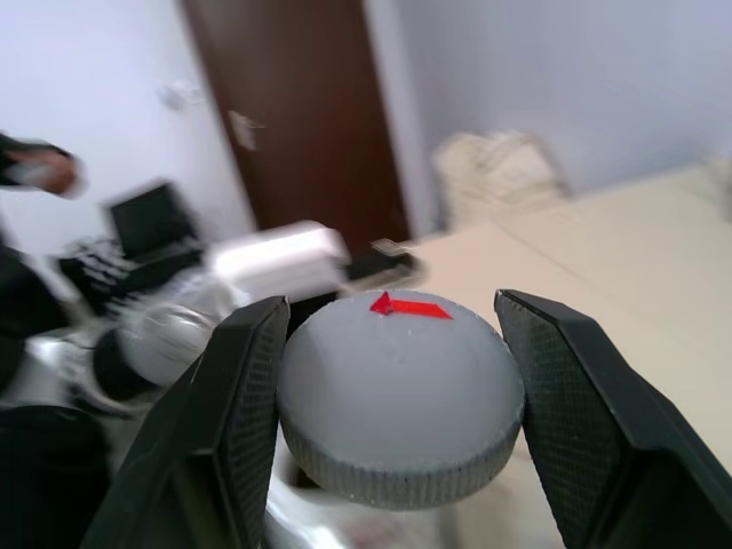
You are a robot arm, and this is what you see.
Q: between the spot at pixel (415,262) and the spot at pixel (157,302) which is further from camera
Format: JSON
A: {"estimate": "spot at pixel (157,302)"}
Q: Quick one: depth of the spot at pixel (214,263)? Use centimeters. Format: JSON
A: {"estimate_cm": 15.0}
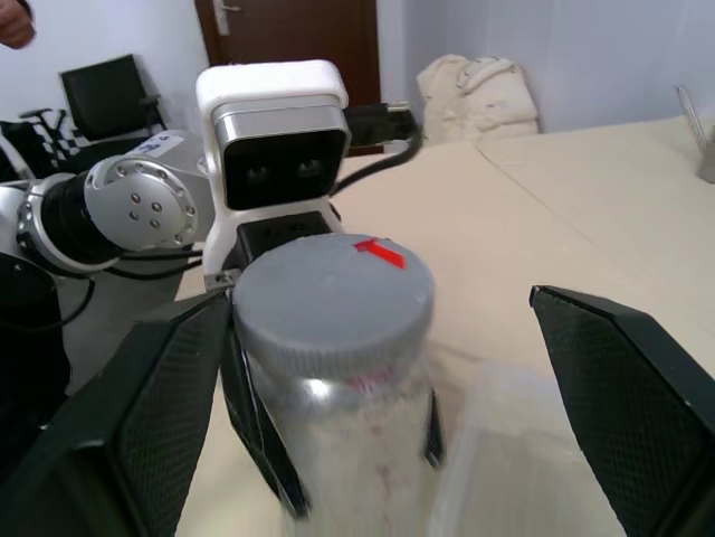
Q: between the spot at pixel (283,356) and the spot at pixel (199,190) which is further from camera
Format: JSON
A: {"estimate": "spot at pixel (199,190)"}
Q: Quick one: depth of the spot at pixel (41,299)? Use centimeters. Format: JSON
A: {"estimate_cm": 30.3}
